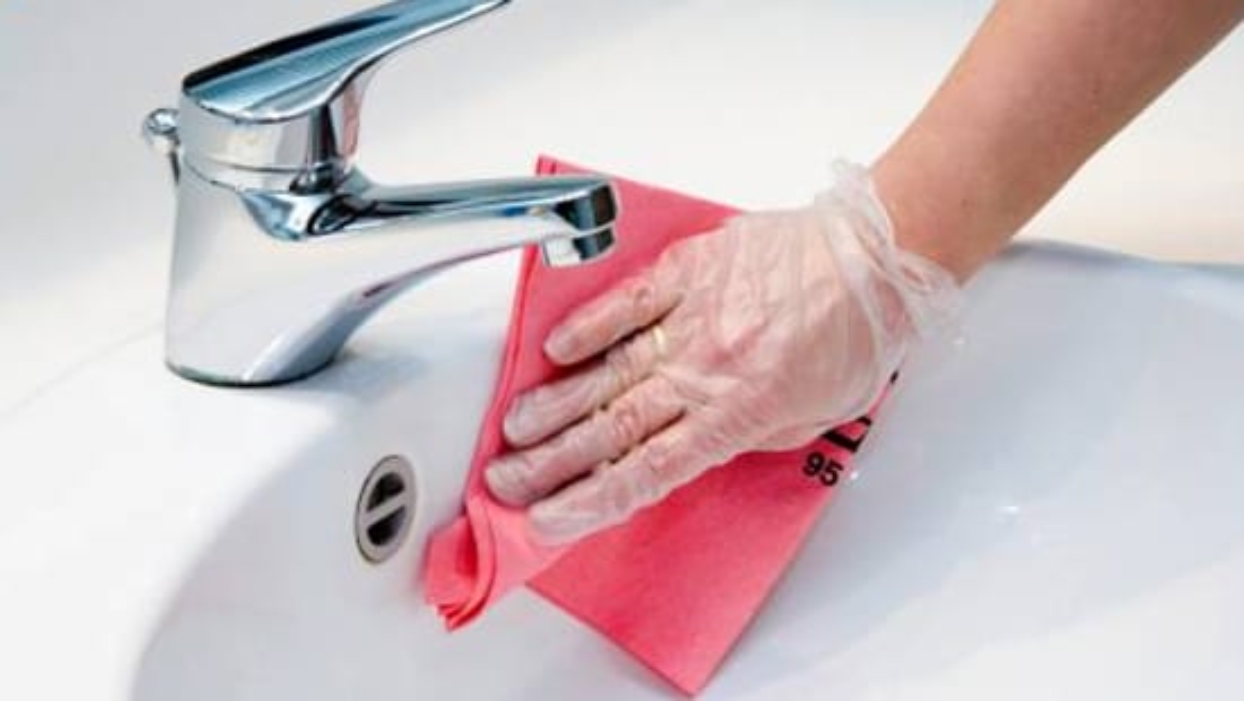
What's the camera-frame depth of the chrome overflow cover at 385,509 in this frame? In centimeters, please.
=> The depth is 78.1 cm.
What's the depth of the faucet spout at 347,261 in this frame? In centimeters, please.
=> The depth is 71.8 cm.
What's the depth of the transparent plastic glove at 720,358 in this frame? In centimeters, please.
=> The depth is 79.4 cm.
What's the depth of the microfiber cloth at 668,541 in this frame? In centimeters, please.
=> The depth is 86.4 cm.
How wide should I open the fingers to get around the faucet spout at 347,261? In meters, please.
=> That'd be about 0.042 m.
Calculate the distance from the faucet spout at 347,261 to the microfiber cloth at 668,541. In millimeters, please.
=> About 206 mm.
